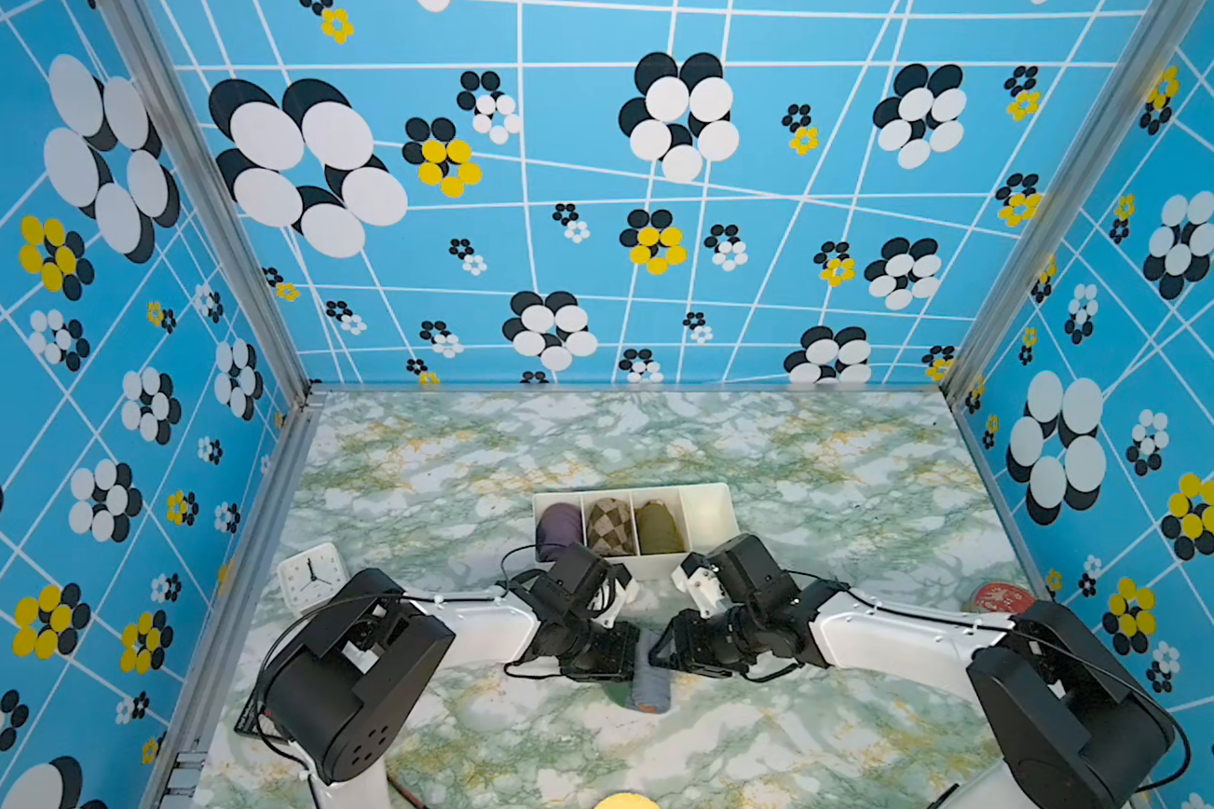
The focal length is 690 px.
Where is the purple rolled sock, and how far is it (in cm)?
(561, 527), 98.2 cm
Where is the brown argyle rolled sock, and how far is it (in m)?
(609, 520), 0.982 m
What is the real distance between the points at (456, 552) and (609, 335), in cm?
45.6
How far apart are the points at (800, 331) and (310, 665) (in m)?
0.959
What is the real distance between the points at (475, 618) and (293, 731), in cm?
16.1
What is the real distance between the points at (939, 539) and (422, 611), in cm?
82.6
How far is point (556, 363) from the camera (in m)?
1.232
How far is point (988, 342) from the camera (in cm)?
115.2
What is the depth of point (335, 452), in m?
1.139
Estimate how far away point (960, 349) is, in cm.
119.3
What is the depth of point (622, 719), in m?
0.864
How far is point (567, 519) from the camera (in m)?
0.986
